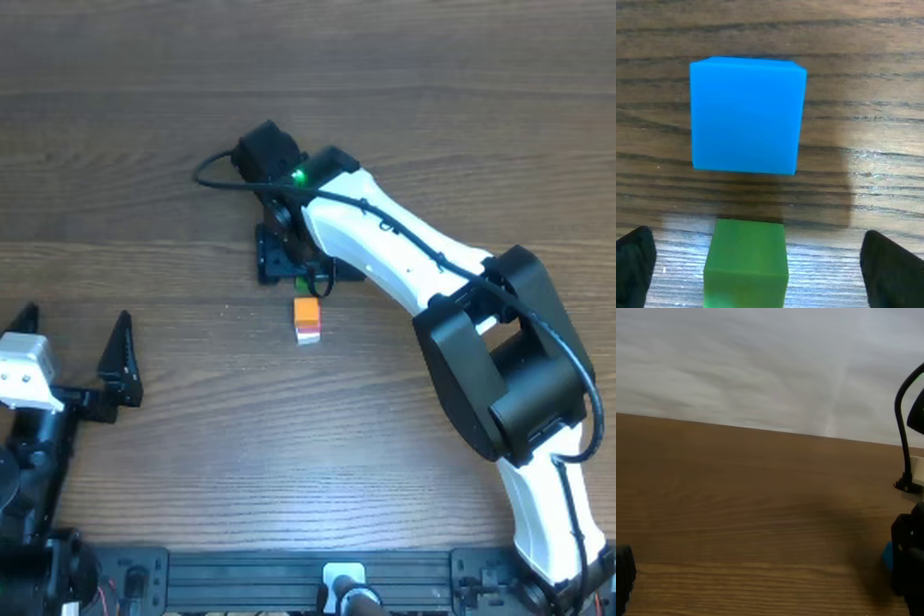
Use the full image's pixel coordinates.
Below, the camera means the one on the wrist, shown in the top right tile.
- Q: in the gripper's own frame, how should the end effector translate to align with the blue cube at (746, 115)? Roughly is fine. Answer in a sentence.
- Translate 0 cm to the left and 5 cm up.
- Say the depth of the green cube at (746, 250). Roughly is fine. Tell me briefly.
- Approximately 9 cm.
